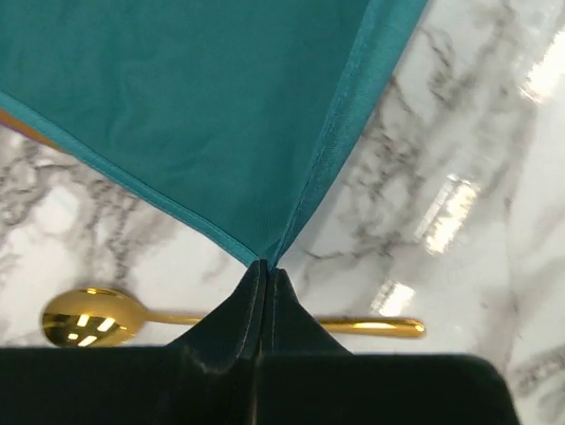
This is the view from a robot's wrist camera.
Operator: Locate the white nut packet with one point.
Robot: This photo doesn't show any white nut packet.
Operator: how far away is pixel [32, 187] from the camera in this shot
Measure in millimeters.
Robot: 237 mm
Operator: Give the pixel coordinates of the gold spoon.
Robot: [91, 318]
